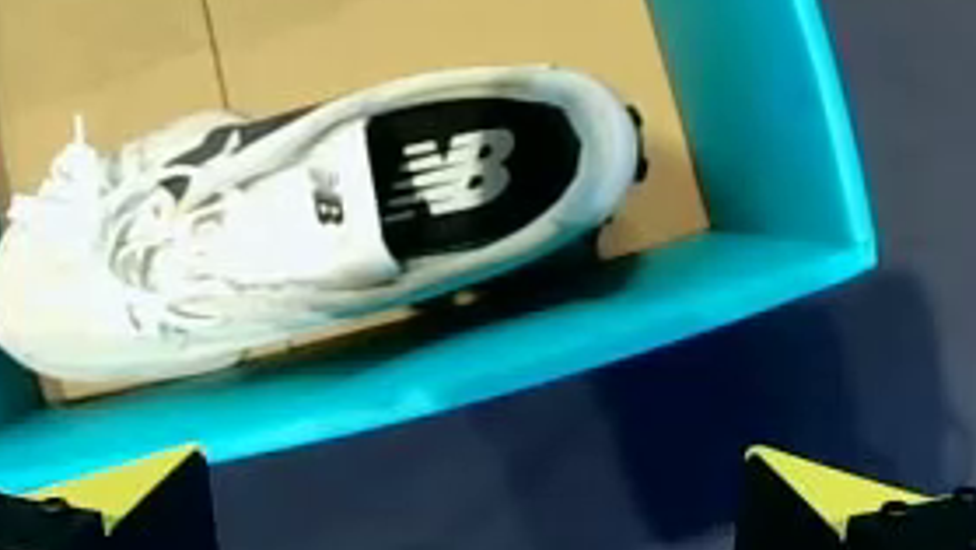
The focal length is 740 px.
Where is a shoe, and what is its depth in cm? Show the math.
Position in the image: (225, 239)
Edges: (295, 112), (327, 323)
Size in pixels = √((327 − 295)² + (323 − 112)²) = 213 px
Physical size ≈ 7.2 cm
Distance from the camera = focal length × physical size / size in pixels = 740 × 7.2 / 213 = 25.0 cm
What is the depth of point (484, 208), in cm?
28.5
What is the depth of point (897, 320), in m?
0.355
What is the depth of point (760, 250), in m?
0.255
